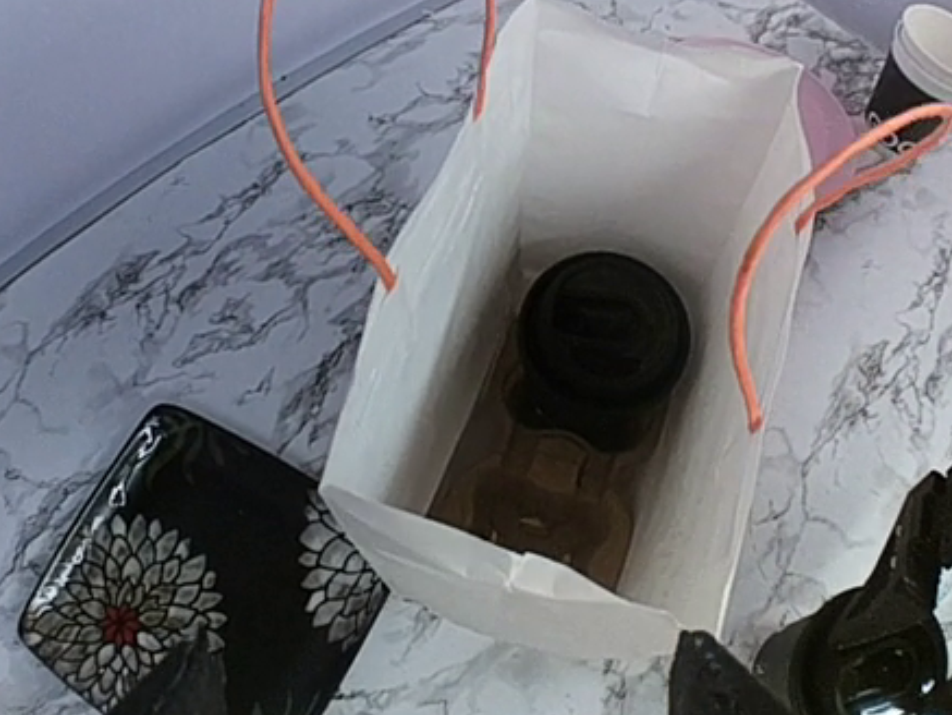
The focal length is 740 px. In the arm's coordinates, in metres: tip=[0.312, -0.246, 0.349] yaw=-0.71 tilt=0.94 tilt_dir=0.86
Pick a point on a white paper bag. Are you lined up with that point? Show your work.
White paper bag: pixel (615, 140)
Going straight down, the gripper lands at: (450, 676)
Gap right in the image ≈ 0.079 m
Gap up in the image ≈ 0.220 m
Image right, in the arm's axes = (cos(yaw), sin(yaw)) = (cos(-0.71), sin(-0.71)) = (0.758, -0.652)
Image up, in the arm's axes = (-sin(yaw), cos(yaw)) = (0.652, 0.758)
Move = gap right × image right + gap up × image up = 0.079 × (0.758, -0.652) + 0.220 × (0.652, 0.758) = (0.203, 0.115) m
Target = tip + move = (0.312, -0.246) + (0.203, 0.115) = (0.515, -0.131) m
Length of the move = √(0.203² + 0.115²) = 0.233 m
Lined up (within 0.02 m)? 0.233 ≥ 0.02, so no
